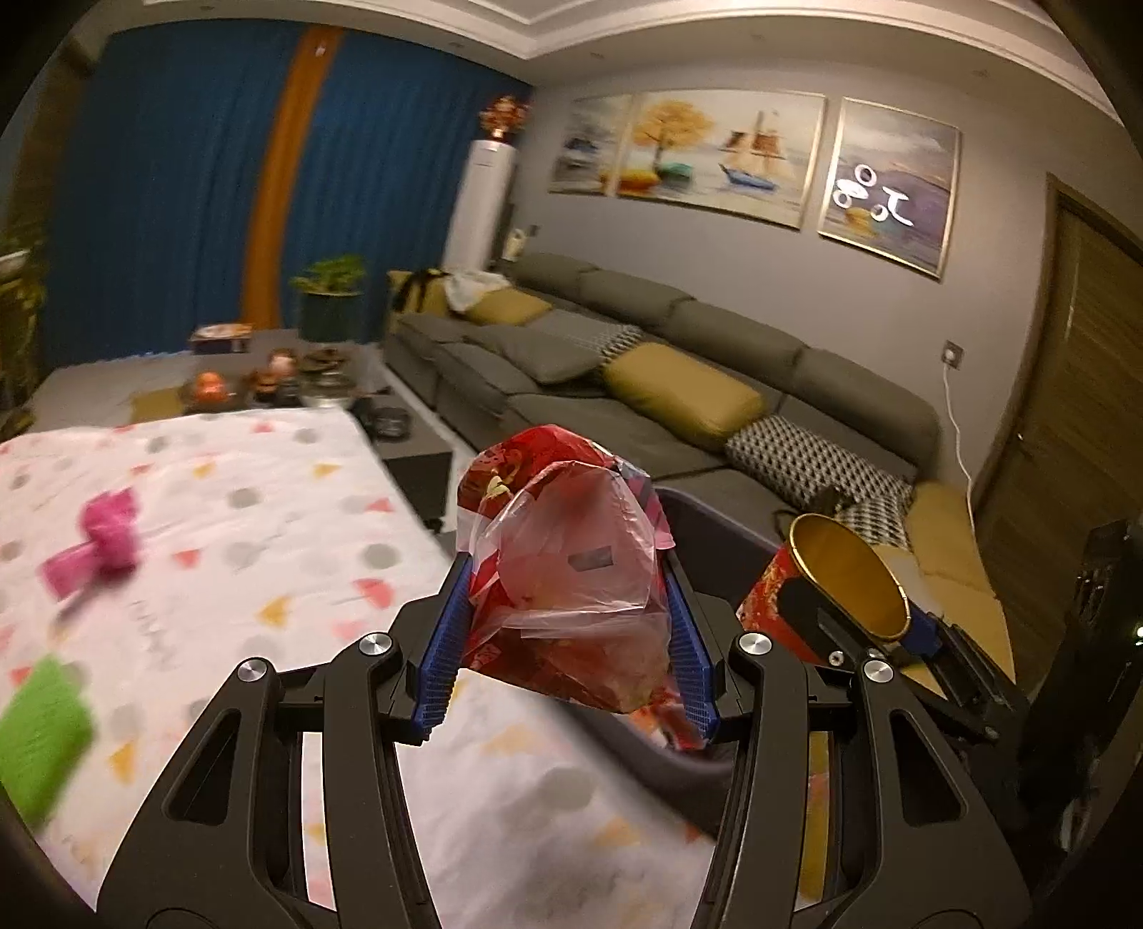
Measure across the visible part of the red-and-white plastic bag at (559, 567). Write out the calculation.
Real span ~ 4.8 cm
Edge pixels: (473, 564), (660, 572)
Span in the image = sqrt((660 - 473)**2 + (572 - 564)**2) = 187 px
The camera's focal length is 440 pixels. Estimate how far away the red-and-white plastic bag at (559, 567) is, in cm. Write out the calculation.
Distance = focal length * real span / span in the image = 440 * 4.8 / 187 = 11.3 cm
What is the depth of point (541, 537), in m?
0.11
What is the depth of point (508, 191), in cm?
303.4
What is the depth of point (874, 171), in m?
1.22
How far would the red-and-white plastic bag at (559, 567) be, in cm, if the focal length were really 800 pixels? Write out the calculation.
Distance = focal length * real span / span in the image = 800 * 4.8 / 187 = 20.5 cm
